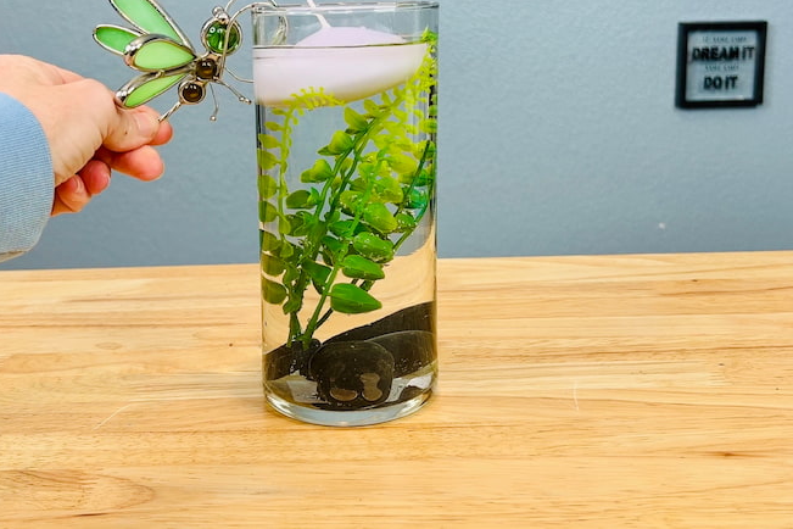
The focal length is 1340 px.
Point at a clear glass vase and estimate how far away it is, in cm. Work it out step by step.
Location: (347, 207)
Edge pixels: (347, 6), (351, 423)
Apparent size = √((351 − 347)² + (423 − 6)²) = 417 px
Physical size ≈ 19.9 cm
Distance = focal length × physical size / apparent size = 1340 × 19.9 / 417 = 63.9 cm
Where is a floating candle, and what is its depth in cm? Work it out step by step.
Location: (335, 63)
Edge pixels: (253, 73), (426, 53)
Apparent size = √((426 − 253)² + (73 − 53)²) = 174 px
Physical size ≈ 8.1 cm
Distance = focal length × physical size / apparent size = 1340 × 8.1 / 174 = 62.4 cm
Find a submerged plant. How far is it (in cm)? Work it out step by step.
Location: (344, 198)
Edge pixels: (288, 344), (426, 32)
Apparent size = √((426 − 288)² + (344 − 32)²) = 341 px
Physical size ≈ 16.2 cm
Distance = focal length × physical size / apparent size = 1340 × 16.2 / 341 = 63.7 cm
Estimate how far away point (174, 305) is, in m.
0.846
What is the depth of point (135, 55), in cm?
64.5
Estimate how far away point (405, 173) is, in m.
0.639
